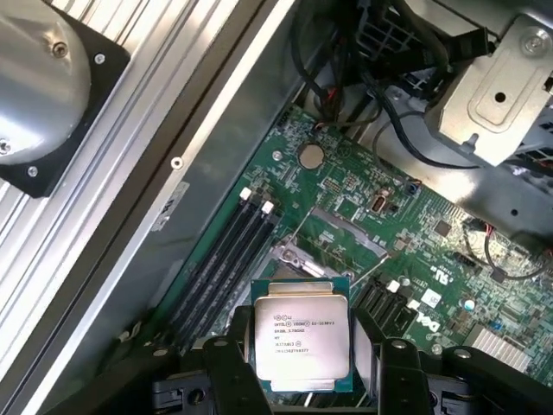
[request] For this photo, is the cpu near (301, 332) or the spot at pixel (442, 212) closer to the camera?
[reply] the cpu near (301, 332)
